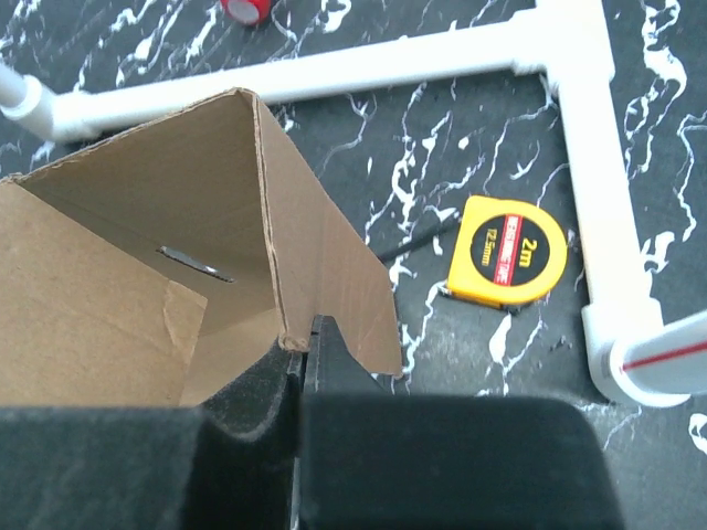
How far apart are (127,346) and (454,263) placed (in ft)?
0.55

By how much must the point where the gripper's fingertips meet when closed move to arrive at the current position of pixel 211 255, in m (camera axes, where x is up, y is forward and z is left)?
(0.023, 0.060, 0.049)

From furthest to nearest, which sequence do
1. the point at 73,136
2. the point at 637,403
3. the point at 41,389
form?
1. the point at 73,136
2. the point at 637,403
3. the point at 41,389

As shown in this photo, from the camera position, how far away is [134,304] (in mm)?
195

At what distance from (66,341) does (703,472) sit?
283 millimetres

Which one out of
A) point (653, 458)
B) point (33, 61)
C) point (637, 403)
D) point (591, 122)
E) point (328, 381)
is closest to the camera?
point (328, 381)

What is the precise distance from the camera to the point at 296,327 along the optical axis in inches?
4.94

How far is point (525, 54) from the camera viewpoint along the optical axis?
0.28 m

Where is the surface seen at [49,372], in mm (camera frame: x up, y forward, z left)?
(-36, 155, 102)

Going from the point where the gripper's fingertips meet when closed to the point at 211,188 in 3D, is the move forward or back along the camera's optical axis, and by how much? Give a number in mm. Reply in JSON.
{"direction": "forward", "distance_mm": 27}

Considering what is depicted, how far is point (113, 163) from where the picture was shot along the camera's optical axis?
162 millimetres

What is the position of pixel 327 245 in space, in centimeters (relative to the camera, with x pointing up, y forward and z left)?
(0.7, 17.0, 0.9)

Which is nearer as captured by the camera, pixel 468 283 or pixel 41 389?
pixel 41 389

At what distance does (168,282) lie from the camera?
0.709ft

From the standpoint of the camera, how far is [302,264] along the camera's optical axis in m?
0.14

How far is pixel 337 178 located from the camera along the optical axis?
31.1 centimetres

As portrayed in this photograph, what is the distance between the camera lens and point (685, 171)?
267 mm

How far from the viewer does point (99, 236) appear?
191 mm

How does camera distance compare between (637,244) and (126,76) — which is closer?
(637,244)

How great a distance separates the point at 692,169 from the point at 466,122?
0.412 ft

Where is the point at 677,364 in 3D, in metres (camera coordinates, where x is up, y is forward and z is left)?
(-0.032, 0.155, -0.103)

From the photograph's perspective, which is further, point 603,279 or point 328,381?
point 603,279

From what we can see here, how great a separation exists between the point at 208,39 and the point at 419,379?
29.9 cm

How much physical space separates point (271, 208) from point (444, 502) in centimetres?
10.7

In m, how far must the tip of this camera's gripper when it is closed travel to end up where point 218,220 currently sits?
0.07

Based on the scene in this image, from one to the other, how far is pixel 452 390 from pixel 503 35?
20.7cm

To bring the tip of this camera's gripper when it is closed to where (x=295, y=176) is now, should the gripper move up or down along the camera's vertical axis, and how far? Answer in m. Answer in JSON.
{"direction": "up", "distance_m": 0.048}
